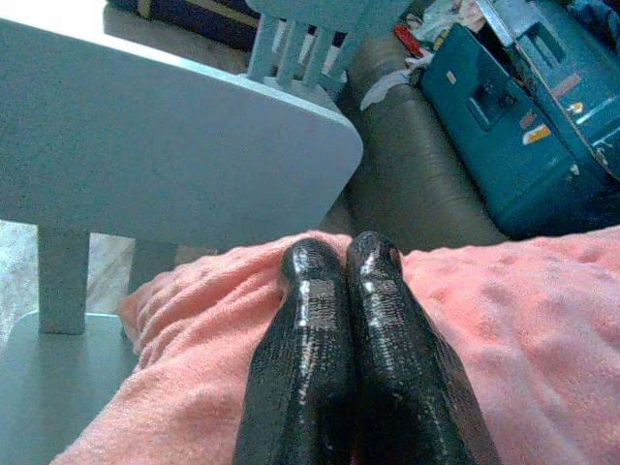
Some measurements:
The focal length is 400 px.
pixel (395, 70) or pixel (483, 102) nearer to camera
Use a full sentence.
In the depth comparison of pixel (395, 70) and pixel (483, 102), the closer one is pixel (483, 102).
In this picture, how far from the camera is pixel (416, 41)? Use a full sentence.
The scene depth at pixel (416, 41) is 1.322 metres.
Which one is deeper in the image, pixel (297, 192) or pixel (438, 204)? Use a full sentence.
In this photo, of pixel (438, 204) and pixel (297, 192), the more distant one is pixel (438, 204).
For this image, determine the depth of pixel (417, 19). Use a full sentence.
In this image, the depth of pixel (417, 19) is roughly 1.389 metres.
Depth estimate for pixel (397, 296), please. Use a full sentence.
Looking through the camera, pixel (397, 296) is about 0.071 metres away.
